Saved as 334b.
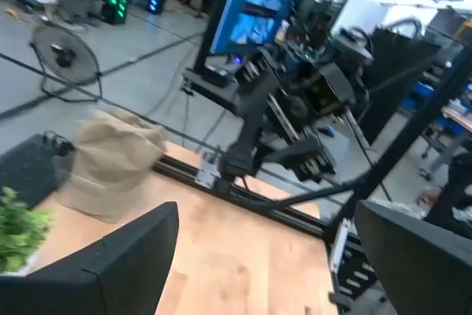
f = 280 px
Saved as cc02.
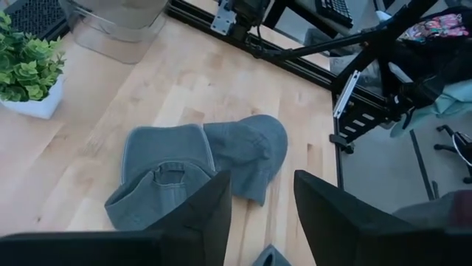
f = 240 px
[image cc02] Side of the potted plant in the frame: left.
